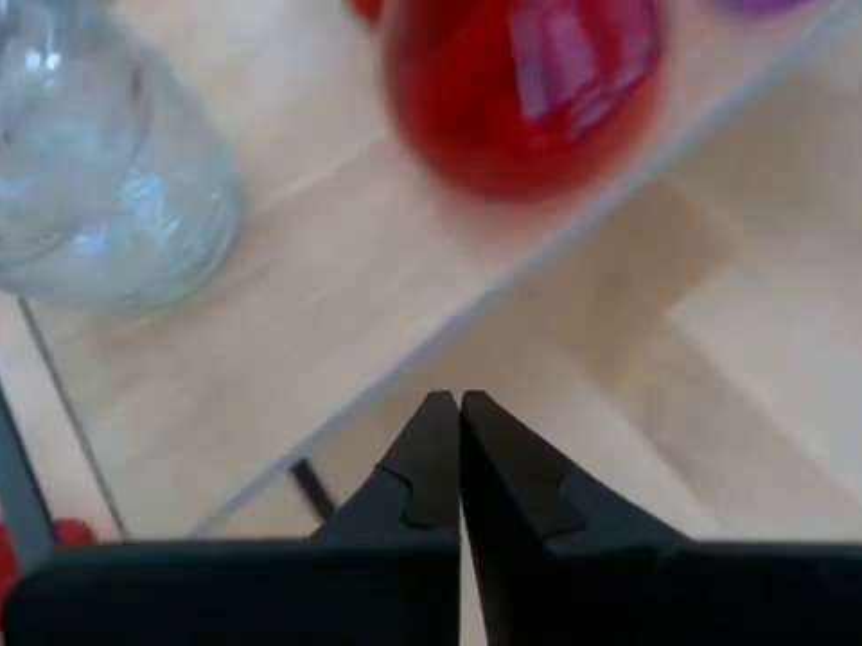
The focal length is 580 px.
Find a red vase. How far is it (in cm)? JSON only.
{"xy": [519, 74], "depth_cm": 12.0}
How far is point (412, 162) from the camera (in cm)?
17.4
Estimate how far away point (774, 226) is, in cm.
27.7
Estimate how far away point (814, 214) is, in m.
0.273
